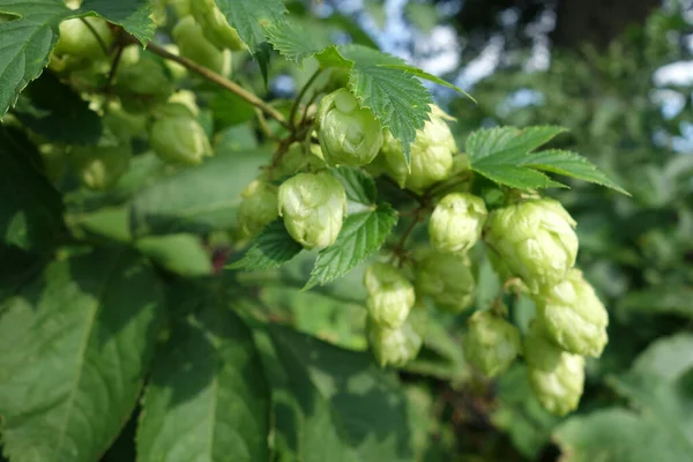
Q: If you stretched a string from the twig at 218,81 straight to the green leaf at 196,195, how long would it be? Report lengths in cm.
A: 9.1cm
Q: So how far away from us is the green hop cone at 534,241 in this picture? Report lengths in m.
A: 0.233m
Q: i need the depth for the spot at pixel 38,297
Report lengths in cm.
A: 27.4cm
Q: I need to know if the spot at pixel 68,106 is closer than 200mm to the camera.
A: No
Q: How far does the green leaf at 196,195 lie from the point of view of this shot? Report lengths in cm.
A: 34.2cm
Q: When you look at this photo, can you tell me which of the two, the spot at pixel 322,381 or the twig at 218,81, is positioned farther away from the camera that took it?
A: The spot at pixel 322,381
